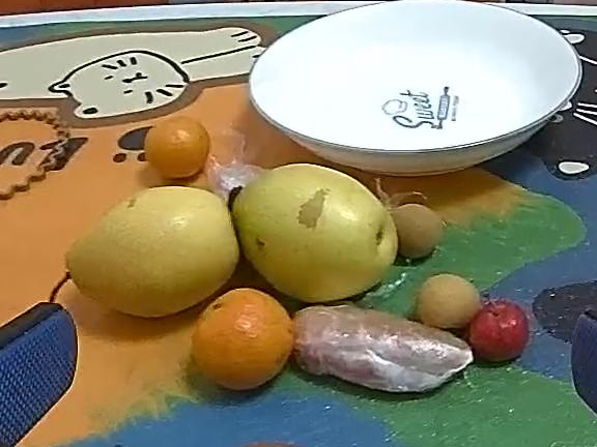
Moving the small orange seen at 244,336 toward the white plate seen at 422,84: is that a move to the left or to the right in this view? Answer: right
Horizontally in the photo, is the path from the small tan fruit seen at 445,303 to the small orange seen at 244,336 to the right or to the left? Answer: left
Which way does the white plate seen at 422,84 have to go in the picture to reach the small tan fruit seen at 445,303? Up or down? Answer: down
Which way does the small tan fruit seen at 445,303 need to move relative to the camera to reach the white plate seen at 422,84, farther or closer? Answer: farther
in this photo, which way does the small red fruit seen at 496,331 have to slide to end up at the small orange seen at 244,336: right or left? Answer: left
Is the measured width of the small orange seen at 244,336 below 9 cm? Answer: yes
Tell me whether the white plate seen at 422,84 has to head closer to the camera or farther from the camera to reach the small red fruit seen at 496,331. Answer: closer
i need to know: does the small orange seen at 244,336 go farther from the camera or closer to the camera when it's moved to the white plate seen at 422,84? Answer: farther
